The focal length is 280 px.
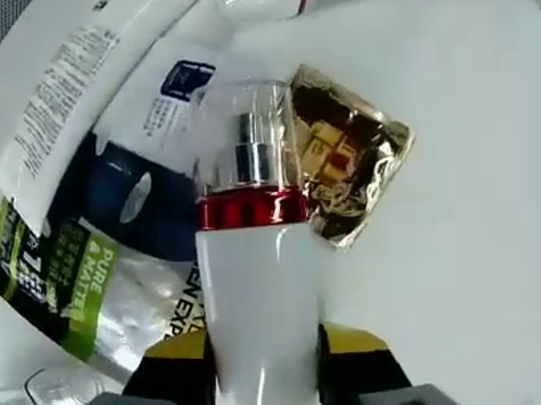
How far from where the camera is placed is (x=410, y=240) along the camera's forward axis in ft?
0.412

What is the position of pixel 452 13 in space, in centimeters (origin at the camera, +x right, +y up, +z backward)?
(13.4, 13.8, -13.6)

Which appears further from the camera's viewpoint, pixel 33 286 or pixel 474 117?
pixel 474 117

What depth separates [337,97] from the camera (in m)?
0.124

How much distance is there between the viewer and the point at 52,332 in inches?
4.23

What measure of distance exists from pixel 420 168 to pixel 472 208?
0.143ft

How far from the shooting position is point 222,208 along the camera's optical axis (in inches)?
3.44

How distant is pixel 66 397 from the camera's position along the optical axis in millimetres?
88

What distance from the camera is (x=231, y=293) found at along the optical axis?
0.279 feet

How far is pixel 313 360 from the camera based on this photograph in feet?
0.285

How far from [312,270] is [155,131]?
0.092 meters

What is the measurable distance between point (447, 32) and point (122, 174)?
0.705ft

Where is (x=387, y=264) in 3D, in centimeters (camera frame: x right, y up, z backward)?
(5.7, -3.0, -12.4)

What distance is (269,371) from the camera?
0.267ft

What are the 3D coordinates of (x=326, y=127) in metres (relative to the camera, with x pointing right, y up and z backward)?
(0.025, 0.034, -0.122)

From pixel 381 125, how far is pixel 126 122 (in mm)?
123

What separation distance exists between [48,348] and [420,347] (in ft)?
0.712

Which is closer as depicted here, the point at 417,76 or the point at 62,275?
the point at 62,275

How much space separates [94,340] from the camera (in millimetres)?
110

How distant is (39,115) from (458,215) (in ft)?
0.741

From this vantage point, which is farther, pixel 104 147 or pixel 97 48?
pixel 104 147
